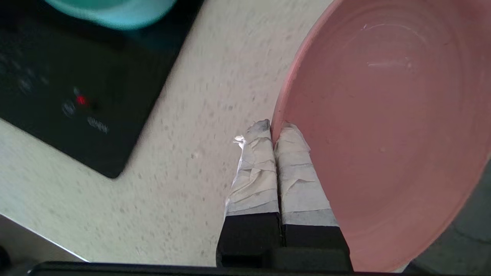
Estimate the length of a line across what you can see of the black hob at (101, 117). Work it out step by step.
Real size ≈ 14.3 cm
Edge pixels: (101, 26), (101, 173)
Apparent size = 173 - 26 = 147 px
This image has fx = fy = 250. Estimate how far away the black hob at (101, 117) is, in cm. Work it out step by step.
Distance from the camera = focal length * real size / apparent size = 250 * 14.3 / 147 = 24.3 cm
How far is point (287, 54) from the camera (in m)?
0.23
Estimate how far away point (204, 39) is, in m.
0.23
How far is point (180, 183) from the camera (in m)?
0.25
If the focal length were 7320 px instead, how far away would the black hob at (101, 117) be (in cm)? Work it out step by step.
Distance from the camera = focal length * real size / apparent size = 7320 * 14.3 / 147 = 712.1 cm
